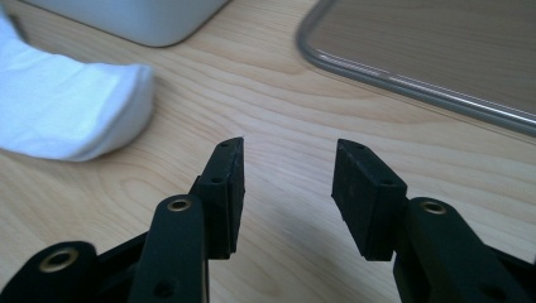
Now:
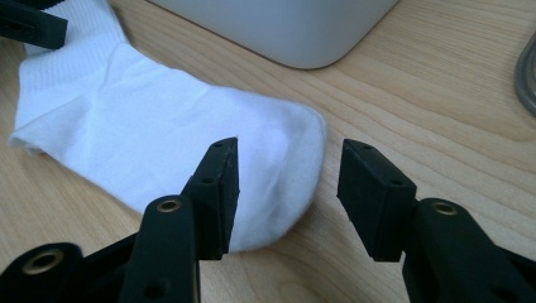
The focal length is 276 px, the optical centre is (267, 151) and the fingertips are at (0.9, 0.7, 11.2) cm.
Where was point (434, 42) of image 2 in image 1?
[254, 19]
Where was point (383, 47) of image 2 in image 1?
[220, 26]
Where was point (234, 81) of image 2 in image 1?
[109, 61]
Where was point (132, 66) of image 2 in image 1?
[19, 55]
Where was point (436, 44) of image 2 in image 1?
[256, 21]
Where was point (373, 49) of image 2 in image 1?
[213, 29]
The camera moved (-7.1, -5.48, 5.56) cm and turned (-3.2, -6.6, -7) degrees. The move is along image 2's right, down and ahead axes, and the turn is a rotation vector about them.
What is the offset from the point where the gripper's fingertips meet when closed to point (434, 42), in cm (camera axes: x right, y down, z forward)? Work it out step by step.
Match in image 1: (254, 19)
Lens distortion: small
Without the rotation = (254, 19) rotated by (3.2, 6.6, 7) degrees = (304, 0)
Shift in x = 304 - 434 = -130 px
Pixels from centre = 304 - 267 = 37 px
Depth = (focal length * move right - pixels from centre * move ahead) / shift = (276 * (-7.1) - 37 * 5.56) / (-130) = (-1959.6 - 205.72) / (-130) = -2165.32 / (-130) = 16.7 cm
Right of the camera = (x - centre x) * depth / focal length = (434 - 267) * 16.7 / 276 = 10.1 cm
Down from the camera = (y - centre y) * depth / focal length = (42 - 151) * 16.7 / 276 = -6.6 cm
From the fingertips = (right, down, depth) - fingertips = (10.1, -6.6, 16.7) - (0.9, 0.7, 11.2) = (9.2, -7.3, 5.5) cm
Would closing now pinch that exact spot? no
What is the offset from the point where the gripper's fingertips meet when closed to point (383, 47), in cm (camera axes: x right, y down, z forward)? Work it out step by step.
Match in image 1: (220, 26)
Lens distortion: small
Without the rotation = (220, 26) rotated by (3.2, 6.6, 7) degrees = (268, 5)
Shift in x = 268 - 383 = -115 px
Pixels from centre = 268 - 267 = 1 px
Depth = (focal length * move right - pixels from centre * move ahead) / shift = (276 * (-7.1) - 1 * 5.56) / (-115) = (-1959.6 - 5.56) / (-115) = -1965.16 / (-115) = 17.1 cm
Right of the camera = (x - centre x) * depth / focal length = (383 - 267) * 17.1 / 276 = 7.2 cm
Down from the camera = (y - centre y) * depth / focal length = (47 - 151) * 17.1 / 276 = -6.4 cm
From the fingertips = (right, down, depth) - fingertips = (7.2, -6.4, 17.1) - (0.9, 0.7, 11.2) = (6.3, -7.1, 5.9) cm
Would closing now pinch that exact spot? no
